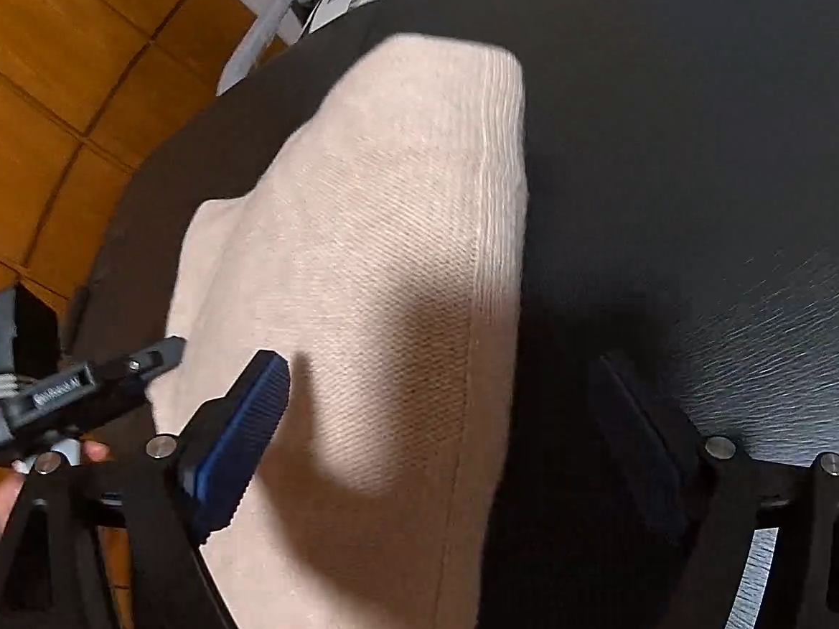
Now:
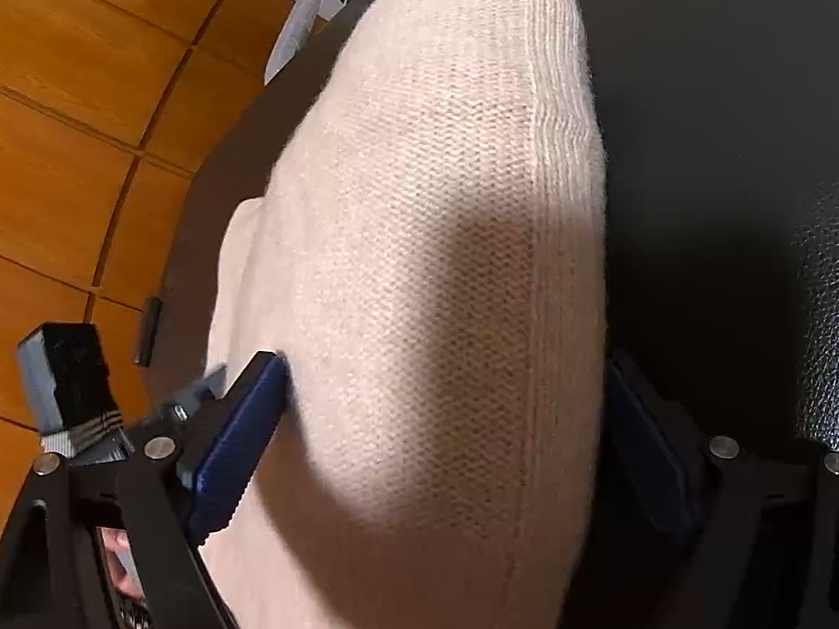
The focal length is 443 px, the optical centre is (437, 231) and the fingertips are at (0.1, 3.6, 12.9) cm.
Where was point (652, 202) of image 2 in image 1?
[562, 248]
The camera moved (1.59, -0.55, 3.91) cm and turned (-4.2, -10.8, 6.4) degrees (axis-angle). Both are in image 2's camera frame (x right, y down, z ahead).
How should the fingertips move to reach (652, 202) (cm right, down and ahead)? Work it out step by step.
Match in image 1: (562, 248)
Lens distortion: too large to triangulate
Estimated depth ~ 11.4 cm
Right of the camera ~ 6.0 cm
Down from the camera ~ -0.8 cm
From the fingertips = (right, down, depth) - fingertips = (6.0, -0.8, 11.4) - (0.1, 3.6, 12.9) = (5.9, -4.4, -1.5) cm
If I closed now, would that point be between the fingertips? no
